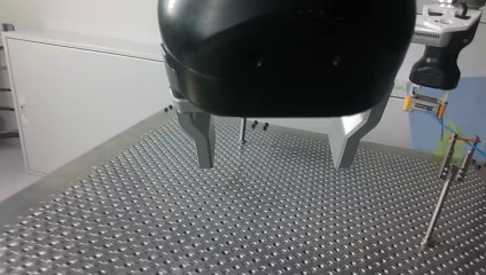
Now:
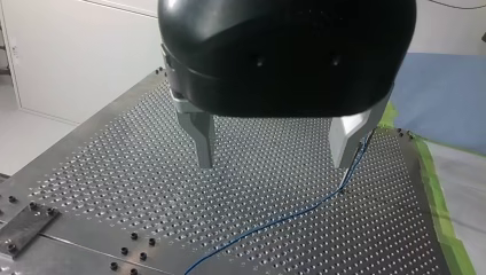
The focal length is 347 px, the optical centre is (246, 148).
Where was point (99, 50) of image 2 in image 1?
[109, 103]
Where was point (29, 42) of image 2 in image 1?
[37, 100]
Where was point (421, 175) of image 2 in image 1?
out of view
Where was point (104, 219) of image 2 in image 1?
out of view
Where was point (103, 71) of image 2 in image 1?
[114, 125]
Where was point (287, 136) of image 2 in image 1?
[332, 173]
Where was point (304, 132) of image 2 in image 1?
[353, 168]
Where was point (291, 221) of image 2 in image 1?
out of view
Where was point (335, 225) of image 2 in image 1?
out of view
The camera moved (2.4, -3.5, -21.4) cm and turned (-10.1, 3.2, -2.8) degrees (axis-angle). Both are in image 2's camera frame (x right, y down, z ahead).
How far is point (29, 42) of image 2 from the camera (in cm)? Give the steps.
In image 1: (37, 100)
Lens distortion: small
With the camera's turn undone = (37, 100) rotated by (10.1, -3.2, 2.8) degrees = (4, 21)
Shift in x = 4 - 29 = -25 px
Pixels from centre = 4 - 246 = -242 px
Depth = (focal length * move right - pixels from centre * move ahead) / shift = (347 * 2.4 - (-242) * (-21.4)) / (-25) = (832.8 - 5178.8) / (-25) = -4346 / (-25) = 173.8 cm
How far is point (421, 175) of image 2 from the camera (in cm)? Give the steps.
In image 1: out of view, so can't triangulate
Depth: about 86.8 cm
